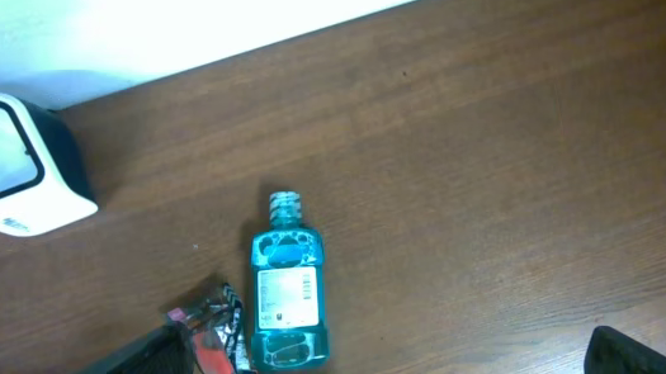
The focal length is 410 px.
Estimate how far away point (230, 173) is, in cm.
46.5
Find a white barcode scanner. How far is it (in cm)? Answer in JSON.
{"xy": [39, 198], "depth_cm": 39.8}
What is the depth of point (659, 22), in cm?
50.9
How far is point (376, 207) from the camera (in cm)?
45.8
